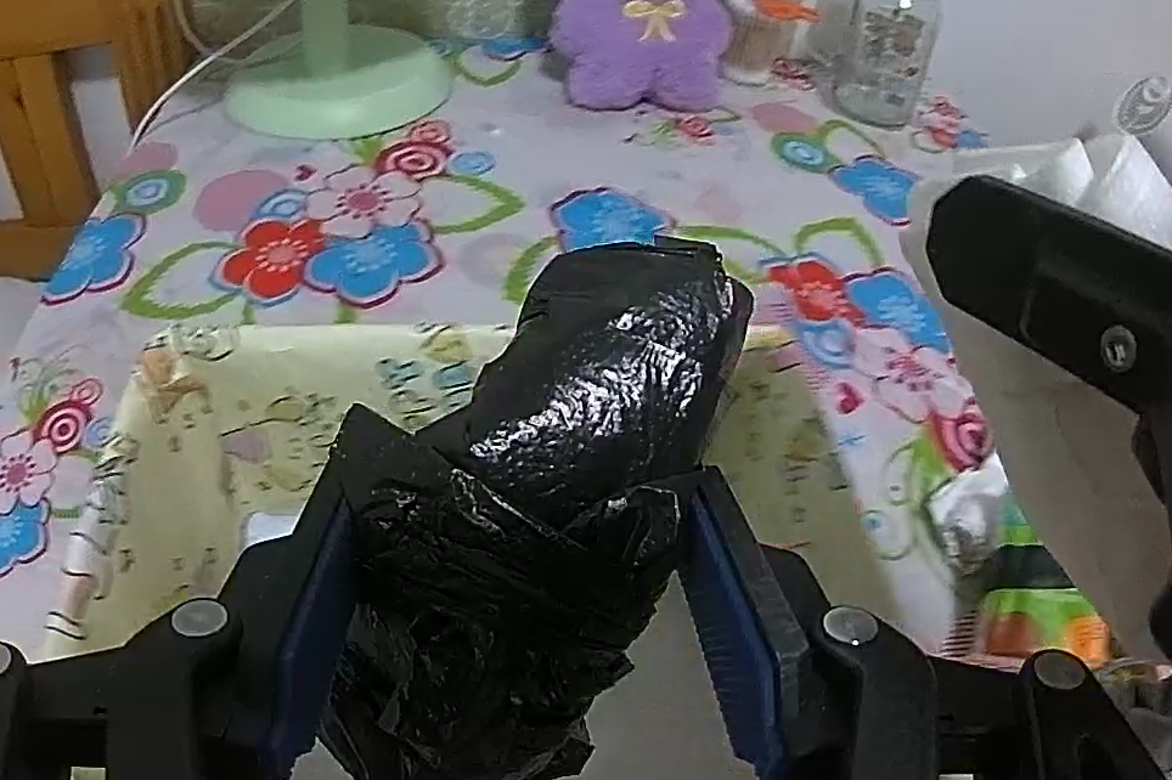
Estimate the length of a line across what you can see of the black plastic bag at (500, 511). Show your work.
Actual size ≈ 5.4 cm
Endpoints: (331, 461), (676, 563)
Apparent size = √((676 - 331)² + (563 - 461)²) = 360 px
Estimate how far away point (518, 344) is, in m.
0.119
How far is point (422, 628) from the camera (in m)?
0.103
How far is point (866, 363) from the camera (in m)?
0.347
